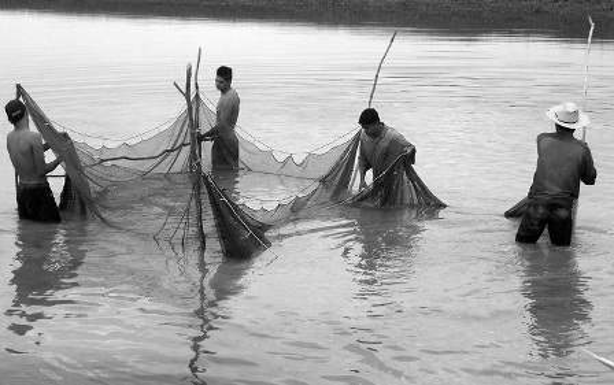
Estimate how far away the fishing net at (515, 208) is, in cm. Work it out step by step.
Edges: (503, 216), (528, 197)
True size ≈ 32.3 cm
Size in pixels = sqrt((528 - 503)^2 + (216 - 197)^2) = 31 px
Focal length ≈ 970 px
Distance from the camera = focal length * true size / size in pixels = 970 * 32.3 / 31 = 1010.7 cm
